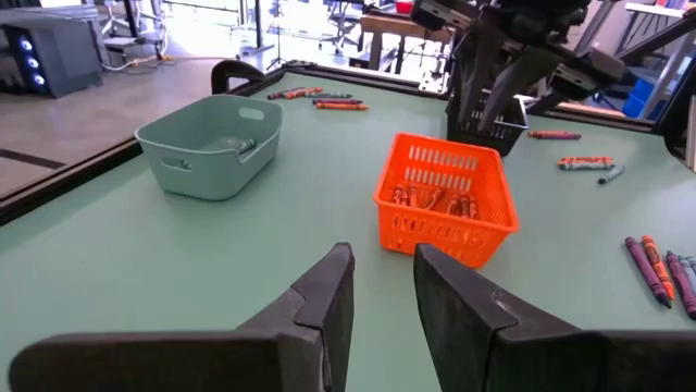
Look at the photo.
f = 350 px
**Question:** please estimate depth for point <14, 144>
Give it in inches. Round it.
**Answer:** about 79 in

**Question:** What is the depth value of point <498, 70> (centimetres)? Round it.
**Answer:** about 34 cm

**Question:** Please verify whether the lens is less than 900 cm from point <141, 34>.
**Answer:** yes

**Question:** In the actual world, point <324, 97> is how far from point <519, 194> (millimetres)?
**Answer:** about 416 mm

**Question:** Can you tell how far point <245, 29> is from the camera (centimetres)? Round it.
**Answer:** about 389 cm

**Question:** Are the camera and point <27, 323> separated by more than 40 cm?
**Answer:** no

